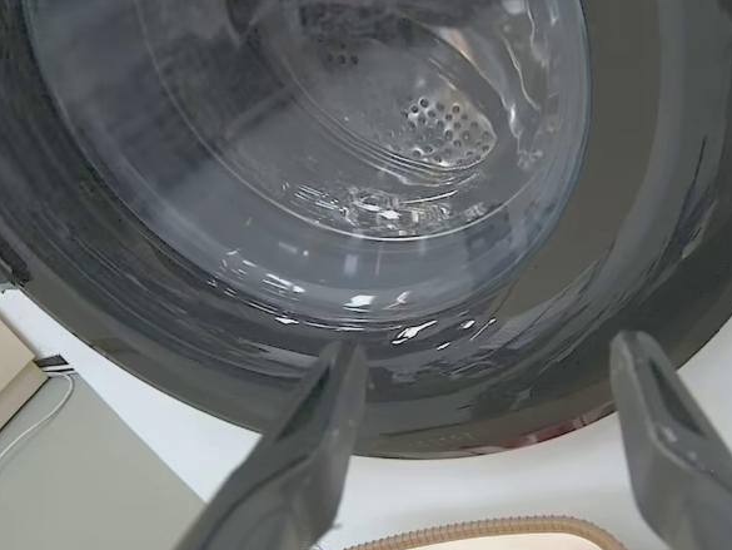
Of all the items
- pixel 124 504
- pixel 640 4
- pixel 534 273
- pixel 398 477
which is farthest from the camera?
pixel 124 504

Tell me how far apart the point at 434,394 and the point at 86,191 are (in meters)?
0.260

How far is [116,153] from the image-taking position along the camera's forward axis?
1.391 ft

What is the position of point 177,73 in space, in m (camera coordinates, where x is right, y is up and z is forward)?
(-0.108, 0.118, 0.390)

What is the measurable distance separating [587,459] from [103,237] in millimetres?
376

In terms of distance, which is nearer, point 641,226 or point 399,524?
point 641,226

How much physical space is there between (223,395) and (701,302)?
314 mm

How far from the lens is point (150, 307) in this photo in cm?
45.7

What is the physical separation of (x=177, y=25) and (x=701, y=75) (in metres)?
0.281

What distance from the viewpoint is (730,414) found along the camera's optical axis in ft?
1.292

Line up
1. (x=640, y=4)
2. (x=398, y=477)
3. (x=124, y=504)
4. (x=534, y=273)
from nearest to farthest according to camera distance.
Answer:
(x=640, y=4) → (x=534, y=273) → (x=398, y=477) → (x=124, y=504)

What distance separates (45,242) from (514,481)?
1.220ft

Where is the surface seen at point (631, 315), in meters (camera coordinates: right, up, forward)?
(0.151, -0.022, 0.333)

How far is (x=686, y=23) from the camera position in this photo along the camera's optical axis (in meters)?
0.243

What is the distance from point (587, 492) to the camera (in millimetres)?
465

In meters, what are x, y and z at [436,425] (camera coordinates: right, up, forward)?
(0.046, -0.099, 0.403)

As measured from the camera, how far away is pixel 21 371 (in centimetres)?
148.5

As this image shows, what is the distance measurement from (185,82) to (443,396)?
0.245 m

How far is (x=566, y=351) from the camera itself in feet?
1.172

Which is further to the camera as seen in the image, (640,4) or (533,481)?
(533,481)

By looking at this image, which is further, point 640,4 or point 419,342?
point 419,342

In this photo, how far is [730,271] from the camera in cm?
29.1

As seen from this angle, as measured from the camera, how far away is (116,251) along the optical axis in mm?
450
